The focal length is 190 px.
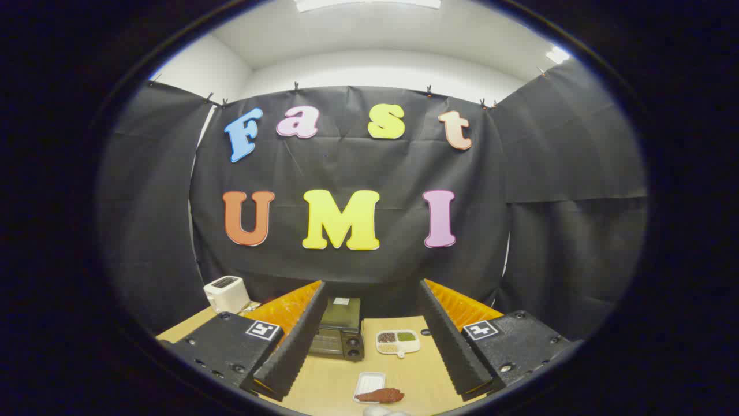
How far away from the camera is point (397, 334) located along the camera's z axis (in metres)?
0.565

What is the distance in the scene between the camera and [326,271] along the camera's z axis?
781 millimetres

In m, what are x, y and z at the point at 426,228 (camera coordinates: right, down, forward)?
(0.237, 0.092, 0.823)

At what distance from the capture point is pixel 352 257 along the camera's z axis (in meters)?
0.800

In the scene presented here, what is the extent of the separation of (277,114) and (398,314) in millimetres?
1389

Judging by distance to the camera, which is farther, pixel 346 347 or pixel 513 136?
pixel 513 136

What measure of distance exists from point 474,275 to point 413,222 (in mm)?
474

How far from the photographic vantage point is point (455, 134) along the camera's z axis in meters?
0.866

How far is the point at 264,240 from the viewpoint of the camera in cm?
76.7

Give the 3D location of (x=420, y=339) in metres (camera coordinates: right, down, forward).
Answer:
(0.172, 0.553, 0.516)

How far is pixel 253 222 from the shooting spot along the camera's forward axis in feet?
2.522

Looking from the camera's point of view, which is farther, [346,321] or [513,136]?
[513,136]

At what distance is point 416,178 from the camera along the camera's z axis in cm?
84.6

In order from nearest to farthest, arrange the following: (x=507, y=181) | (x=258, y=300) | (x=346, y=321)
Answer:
1. (x=346, y=321)
2. (x=258, y=300)
3. (x=507, y=181)

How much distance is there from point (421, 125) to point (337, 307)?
1.026m

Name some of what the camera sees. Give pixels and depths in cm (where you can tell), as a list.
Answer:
- small white tray (368,386)
- wooden table (338,381)
- white pop-up toaster (226,293)
- white divided dish (398,342): 50.5 cm
- dark toaster oven (338,335): 36.9 cm

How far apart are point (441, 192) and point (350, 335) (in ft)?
2.501

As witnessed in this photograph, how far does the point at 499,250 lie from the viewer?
823 millimetres
